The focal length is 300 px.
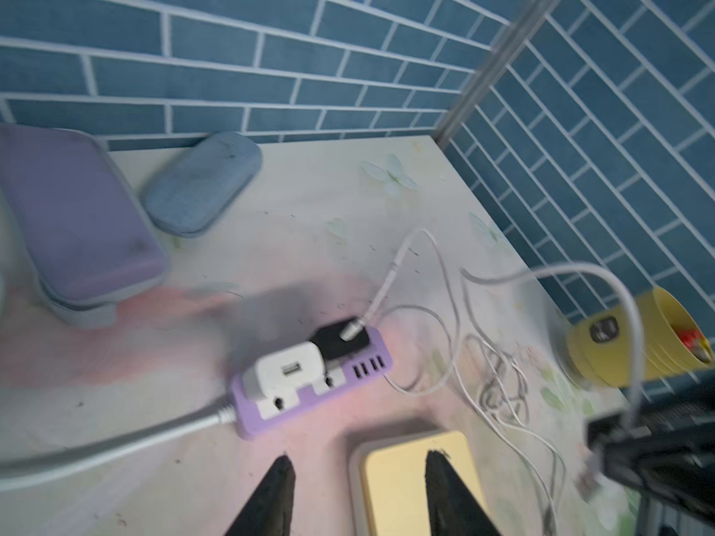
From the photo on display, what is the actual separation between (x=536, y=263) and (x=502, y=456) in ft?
1.395

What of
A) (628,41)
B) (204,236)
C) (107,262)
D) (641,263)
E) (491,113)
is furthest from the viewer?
(491,113)

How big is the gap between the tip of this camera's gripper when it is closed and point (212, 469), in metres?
0.195

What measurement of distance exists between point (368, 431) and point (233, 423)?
12.9cm

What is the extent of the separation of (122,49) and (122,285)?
191mm

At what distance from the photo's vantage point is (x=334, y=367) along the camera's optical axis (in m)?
0.270

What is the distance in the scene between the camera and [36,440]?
0.624 ft

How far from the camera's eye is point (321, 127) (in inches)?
19.07

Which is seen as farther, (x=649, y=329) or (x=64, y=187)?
(x=649, y=329)

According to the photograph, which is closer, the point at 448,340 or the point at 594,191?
the point at 448,340

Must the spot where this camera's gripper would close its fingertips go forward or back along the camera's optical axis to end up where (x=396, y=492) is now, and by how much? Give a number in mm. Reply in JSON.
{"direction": "forward", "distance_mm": 152}

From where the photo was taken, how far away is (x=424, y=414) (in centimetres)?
33.3

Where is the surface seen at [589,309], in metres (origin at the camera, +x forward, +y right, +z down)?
(0.594, 0.466, 0.079)

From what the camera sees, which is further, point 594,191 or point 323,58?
point 594,191

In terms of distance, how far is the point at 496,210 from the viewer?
0.685 metres

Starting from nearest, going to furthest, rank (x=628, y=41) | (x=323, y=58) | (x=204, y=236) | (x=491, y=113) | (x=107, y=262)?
(x=107, y=262) < (x=204, y=236) < (x=323, y=58) < (x=628, y=41) < (x=491, y=113)

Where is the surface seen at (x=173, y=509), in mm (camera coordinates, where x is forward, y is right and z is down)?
(203, -130, 160)

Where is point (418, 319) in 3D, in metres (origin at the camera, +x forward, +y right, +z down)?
(0.399, 0.082, 0.066)

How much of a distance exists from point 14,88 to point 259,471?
1.132ft

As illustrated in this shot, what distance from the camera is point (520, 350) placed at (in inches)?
18.47

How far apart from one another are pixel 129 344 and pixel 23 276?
89 mm

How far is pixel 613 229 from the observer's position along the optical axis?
1.780ft

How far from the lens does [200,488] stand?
0.215 meters

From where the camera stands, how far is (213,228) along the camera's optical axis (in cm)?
32.8

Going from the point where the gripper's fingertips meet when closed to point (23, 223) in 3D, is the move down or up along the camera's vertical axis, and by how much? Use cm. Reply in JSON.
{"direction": "up", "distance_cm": 8.5}

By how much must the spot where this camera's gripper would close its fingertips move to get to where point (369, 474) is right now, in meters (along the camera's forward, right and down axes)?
(0.149, 0.010, 0.105)

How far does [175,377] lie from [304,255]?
0.177m
